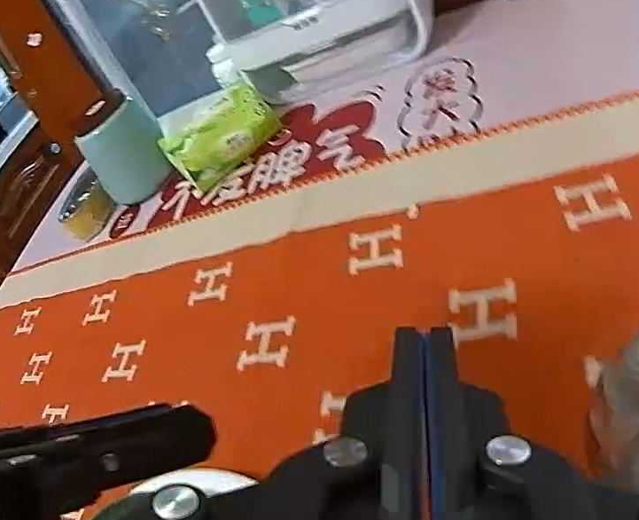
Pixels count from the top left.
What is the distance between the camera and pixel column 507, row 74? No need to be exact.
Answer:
51 centimetres
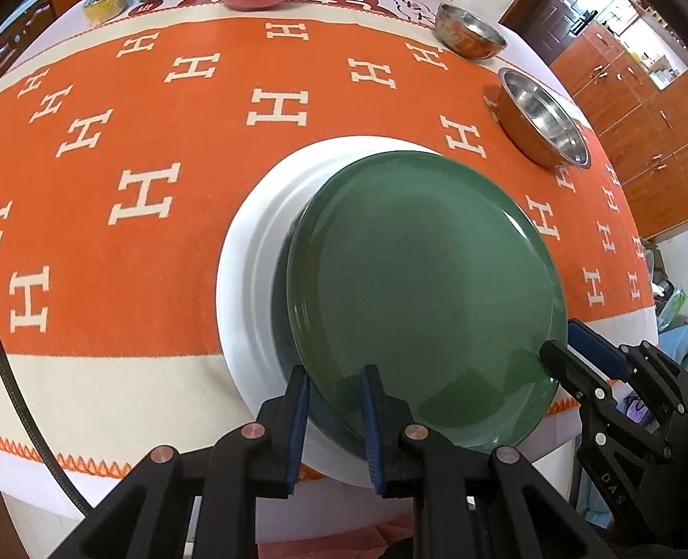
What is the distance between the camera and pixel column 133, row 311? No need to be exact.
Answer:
14 centimetres
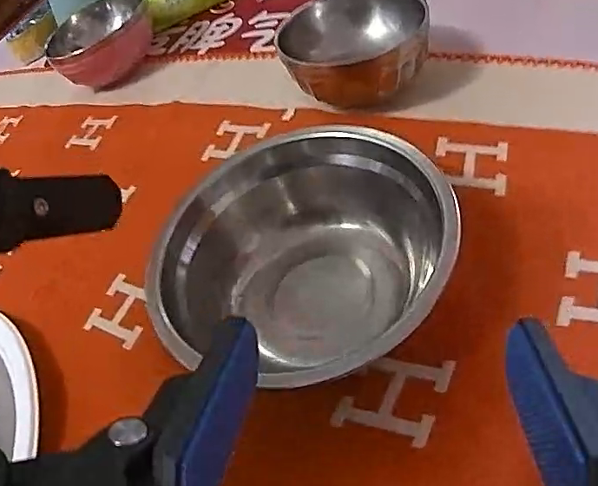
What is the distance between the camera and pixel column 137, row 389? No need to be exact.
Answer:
28 centimetres
